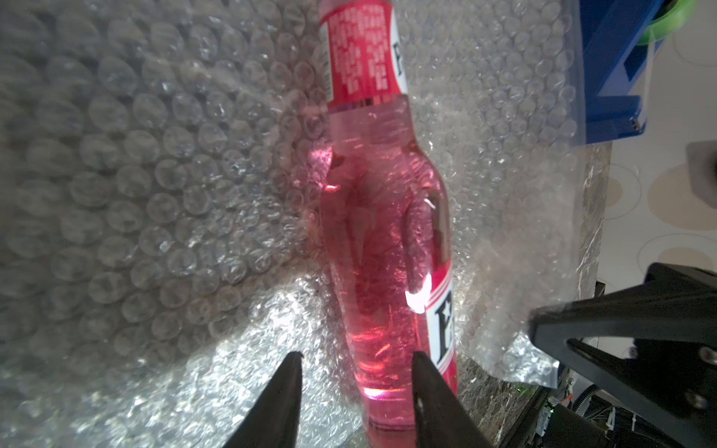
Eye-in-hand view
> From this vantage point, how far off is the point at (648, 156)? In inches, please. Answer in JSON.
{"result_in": 16.3}
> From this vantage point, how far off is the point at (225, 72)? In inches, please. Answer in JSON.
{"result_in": 3.6}
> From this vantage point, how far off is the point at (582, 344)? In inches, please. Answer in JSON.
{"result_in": 5.6}
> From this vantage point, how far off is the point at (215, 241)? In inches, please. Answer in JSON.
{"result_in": 3.9}
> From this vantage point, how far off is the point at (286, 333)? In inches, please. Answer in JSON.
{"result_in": 4.8}
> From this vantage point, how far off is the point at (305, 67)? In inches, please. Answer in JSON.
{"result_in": 4.3}
